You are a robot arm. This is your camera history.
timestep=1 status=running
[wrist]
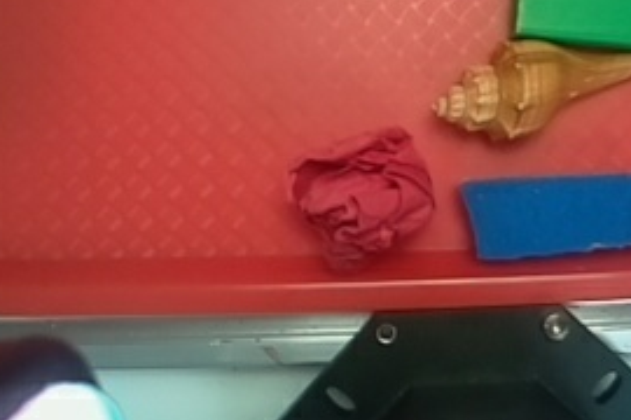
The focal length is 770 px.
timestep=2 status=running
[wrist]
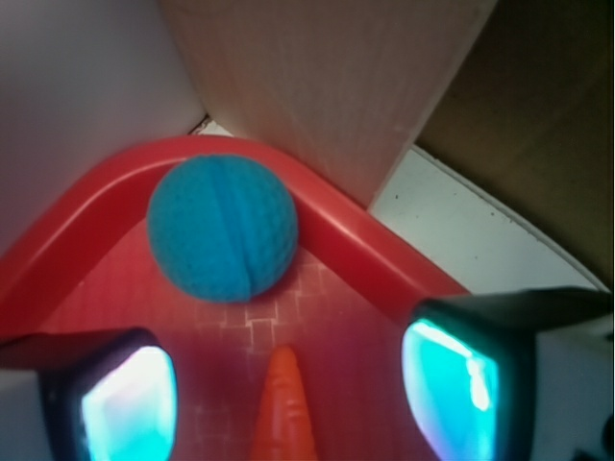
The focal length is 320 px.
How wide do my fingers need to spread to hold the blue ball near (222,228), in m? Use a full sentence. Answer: The estimated width of the blue ball near (222,228) is 0.036 meters.
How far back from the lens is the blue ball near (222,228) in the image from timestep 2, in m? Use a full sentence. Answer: The distance between the lens and the blue ball near (222,228) in the image from timestep 2 is 0.068 meters.
